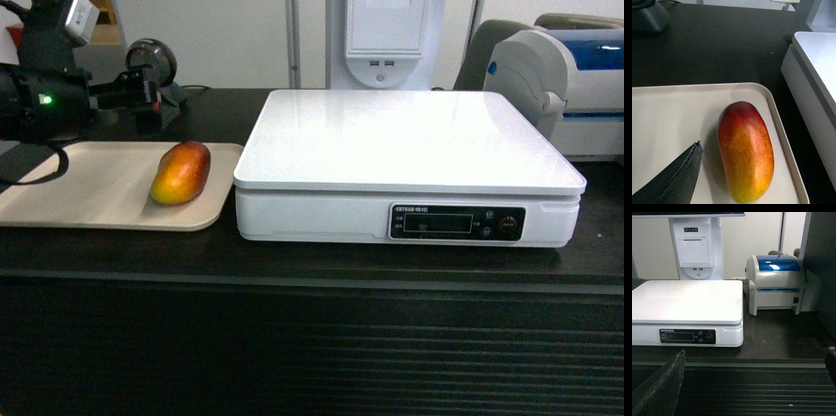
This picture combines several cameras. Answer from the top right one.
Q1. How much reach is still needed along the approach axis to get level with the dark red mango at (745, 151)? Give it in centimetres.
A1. 4.8 cm.

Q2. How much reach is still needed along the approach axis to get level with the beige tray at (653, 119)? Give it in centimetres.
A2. 12.0 cm.

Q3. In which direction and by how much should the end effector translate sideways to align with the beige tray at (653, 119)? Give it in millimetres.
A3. 150 mm left.

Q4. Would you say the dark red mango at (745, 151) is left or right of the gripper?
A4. Left.

